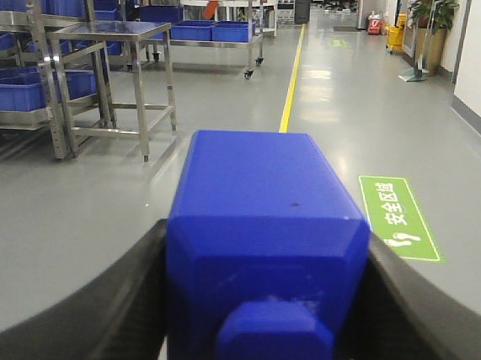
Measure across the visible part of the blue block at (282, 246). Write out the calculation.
Actual span ~ 4.4 cm
Edge pixels: (166, 246), (368, 246)
Span in the image = 368 - 166 = 202 px
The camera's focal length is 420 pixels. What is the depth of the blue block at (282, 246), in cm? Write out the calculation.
Distance from the camera = focal length * actual span / span in the image = 420 * 4.4 / 202 = 9.1 cm
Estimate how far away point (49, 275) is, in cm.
161.5
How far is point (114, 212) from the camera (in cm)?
203.4
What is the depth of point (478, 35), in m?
3.202
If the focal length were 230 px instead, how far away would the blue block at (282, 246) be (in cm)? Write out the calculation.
Distance from the camera = focal length * actual span / span in the image = 230 * 4.4 / 202 = 5.0 cm
